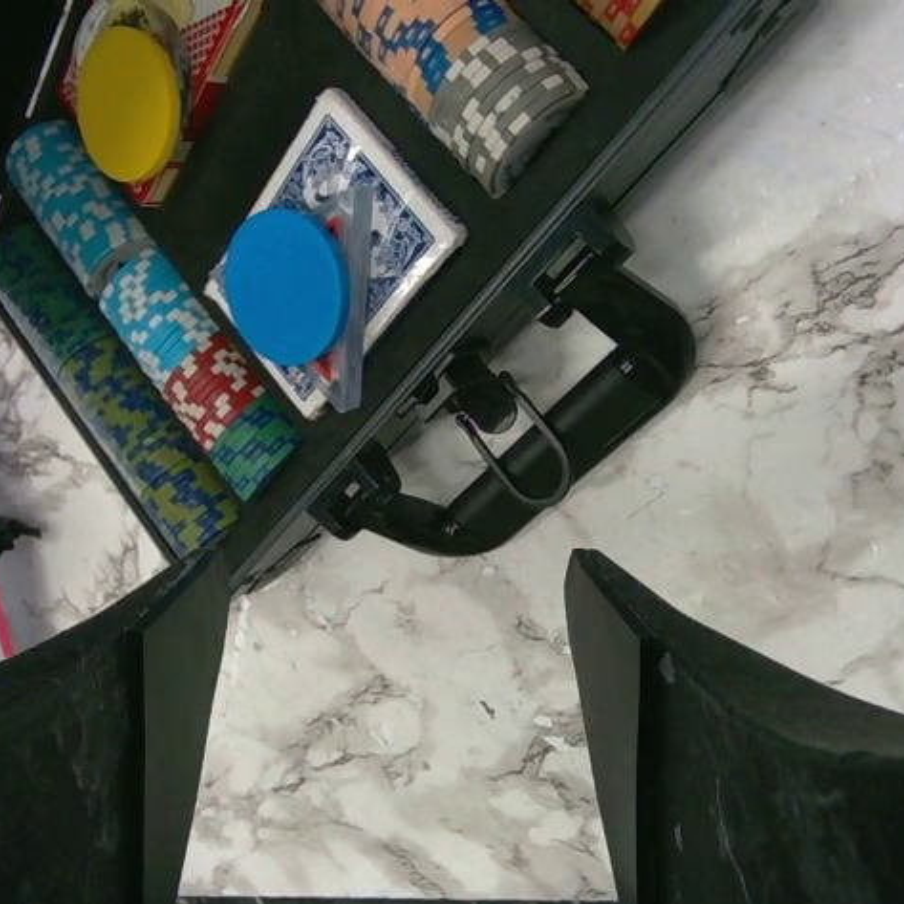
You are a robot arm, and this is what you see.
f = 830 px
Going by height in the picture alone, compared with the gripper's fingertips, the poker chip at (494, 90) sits higher.
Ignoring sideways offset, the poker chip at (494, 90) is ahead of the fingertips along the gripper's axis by 13.6 cm.
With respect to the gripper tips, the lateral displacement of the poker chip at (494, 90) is 2.3 cm to the right.
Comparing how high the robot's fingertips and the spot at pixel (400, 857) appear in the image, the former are higher.
